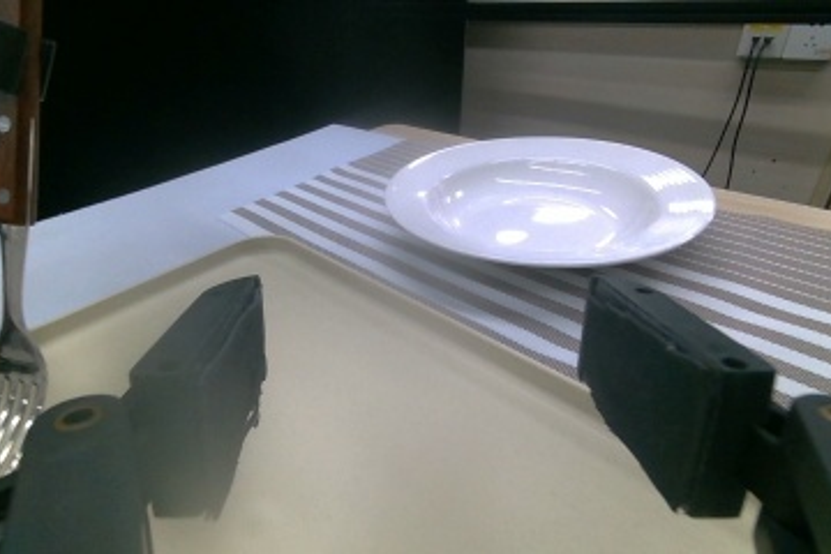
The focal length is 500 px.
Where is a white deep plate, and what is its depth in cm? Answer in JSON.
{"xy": [545, 201], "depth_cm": 38.7}
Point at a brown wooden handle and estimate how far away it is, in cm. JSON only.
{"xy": [19, 137], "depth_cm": 18.9}
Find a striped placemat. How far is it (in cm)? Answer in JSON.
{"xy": [767, 275], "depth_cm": 29.3}
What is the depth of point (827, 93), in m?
1.122
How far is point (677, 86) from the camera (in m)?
1.294
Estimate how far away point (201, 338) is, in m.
0.073
